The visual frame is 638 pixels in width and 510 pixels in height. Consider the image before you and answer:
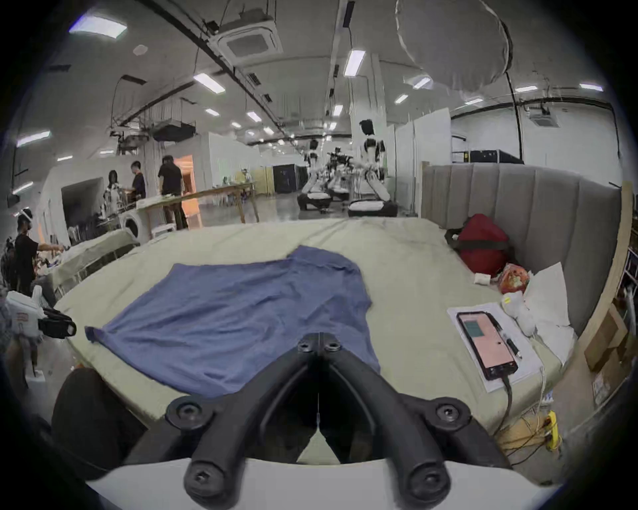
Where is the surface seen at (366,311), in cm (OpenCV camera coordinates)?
(9.5, 11.3, 36.3)

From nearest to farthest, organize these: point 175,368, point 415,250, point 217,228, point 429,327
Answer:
1. point 175,368
2. point 429,327
3. point 415,250
4. point 217,228

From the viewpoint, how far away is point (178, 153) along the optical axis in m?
5.38

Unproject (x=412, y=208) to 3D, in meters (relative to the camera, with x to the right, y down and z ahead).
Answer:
(1.720, -0.857, 3.127)

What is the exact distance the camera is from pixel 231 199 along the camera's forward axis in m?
6.52

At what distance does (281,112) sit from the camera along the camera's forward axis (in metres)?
6.64

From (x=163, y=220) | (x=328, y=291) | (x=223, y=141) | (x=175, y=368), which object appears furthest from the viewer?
(x=223, y=141)

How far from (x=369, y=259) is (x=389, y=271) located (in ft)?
0.31

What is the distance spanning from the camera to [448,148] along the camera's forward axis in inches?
72.57

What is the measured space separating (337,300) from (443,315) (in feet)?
0.75

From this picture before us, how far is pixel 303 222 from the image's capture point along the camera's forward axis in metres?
1.10

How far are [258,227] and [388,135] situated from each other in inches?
166.67

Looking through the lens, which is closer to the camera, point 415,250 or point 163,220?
point 415,250

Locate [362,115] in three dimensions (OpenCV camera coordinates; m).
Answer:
(1.326, -4.329, 4.700)

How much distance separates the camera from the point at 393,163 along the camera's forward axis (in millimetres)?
3729

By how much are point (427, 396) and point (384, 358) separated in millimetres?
92

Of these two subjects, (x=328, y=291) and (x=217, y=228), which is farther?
(x=217, y=228)

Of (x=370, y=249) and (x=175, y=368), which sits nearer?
(x=175, y=368)

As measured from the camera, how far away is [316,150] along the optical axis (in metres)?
3.55

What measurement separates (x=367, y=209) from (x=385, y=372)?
2.41m

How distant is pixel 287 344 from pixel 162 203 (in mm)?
2612

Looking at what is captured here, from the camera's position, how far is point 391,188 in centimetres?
396.6

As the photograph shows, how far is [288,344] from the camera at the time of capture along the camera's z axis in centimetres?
29.0
